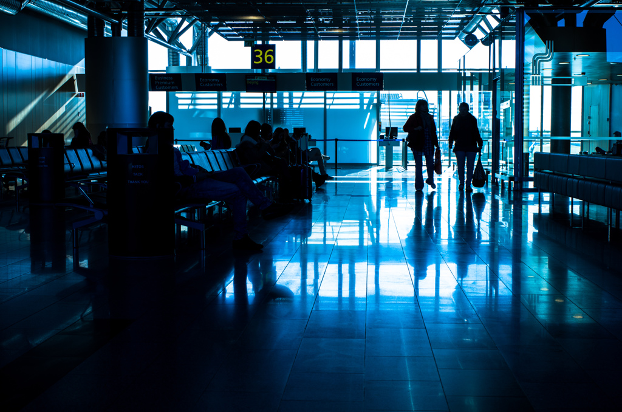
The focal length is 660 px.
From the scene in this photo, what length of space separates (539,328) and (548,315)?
11.3 inches

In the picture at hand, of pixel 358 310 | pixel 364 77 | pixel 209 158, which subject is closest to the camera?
pixel 358 310

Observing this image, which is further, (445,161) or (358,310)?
(445,161)

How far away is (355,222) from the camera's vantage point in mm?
7793

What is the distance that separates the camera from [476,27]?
19.7 m

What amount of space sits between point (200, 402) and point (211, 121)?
2354 centimetres

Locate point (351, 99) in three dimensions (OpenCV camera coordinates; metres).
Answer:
(1.50, -3.97, 24.50)

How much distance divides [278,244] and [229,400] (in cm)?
374

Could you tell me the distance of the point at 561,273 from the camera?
4.75m

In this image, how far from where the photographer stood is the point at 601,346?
119 inches

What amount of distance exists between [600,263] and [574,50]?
28.6 feet

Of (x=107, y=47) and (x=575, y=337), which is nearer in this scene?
(x=575, y=337)

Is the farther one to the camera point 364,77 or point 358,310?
point 364,77

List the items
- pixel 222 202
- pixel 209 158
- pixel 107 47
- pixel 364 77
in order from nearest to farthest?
pixel 222 202, pixel 209 158, pixel 107 47, pixel 364 77

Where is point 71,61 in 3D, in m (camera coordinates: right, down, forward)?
(-8.36, -5.03, 22.97)

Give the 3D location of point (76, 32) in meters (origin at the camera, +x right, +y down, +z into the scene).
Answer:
(-8.24, -6.08, 23.09)

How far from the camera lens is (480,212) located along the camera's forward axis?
28.6ft

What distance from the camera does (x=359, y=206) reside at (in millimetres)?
9641

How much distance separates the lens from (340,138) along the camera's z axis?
24875 mm

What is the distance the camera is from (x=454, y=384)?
99.9 inches

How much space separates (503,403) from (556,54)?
11534mm

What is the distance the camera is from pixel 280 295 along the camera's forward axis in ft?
13.4

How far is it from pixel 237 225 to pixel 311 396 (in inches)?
141
